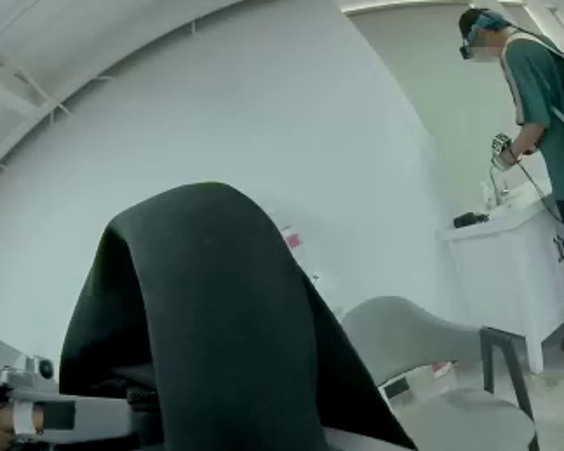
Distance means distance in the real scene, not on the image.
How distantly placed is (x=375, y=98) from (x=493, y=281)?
1271 millimetres

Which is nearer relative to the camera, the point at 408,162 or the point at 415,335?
the point at 415,335

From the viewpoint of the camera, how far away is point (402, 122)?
161.0 cm

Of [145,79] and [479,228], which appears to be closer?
[479,228]

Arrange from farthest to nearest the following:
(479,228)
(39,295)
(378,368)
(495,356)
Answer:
(39,295) → (479,228) → (378,368) → (495,356)

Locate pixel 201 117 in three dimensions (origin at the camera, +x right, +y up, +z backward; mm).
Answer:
(-479, 669, -1594)

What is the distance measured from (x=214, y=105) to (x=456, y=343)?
5.637 ft

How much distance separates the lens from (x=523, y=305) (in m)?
0.981

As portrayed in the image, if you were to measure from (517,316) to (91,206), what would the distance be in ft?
8.186

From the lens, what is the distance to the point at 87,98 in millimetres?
1644

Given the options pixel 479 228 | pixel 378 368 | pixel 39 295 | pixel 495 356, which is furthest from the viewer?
pixel 39 295

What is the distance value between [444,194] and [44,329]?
109.19 inches

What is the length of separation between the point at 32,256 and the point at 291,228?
1.782 metres

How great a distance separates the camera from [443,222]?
1.496 metres

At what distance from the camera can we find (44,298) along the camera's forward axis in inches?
54.15

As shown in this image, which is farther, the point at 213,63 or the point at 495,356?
the point at 213,63

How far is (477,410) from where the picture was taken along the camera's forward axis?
50.9 cm

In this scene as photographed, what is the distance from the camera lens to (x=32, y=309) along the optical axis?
136.0cm

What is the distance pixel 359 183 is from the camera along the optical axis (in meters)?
1.525

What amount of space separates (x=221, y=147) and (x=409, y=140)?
1.125m

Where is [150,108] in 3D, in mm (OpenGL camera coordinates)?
(-819, 781, -1611)

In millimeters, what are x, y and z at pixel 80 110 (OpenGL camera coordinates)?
(-1387, 896, -1626)

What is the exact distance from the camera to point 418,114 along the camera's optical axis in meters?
1.663
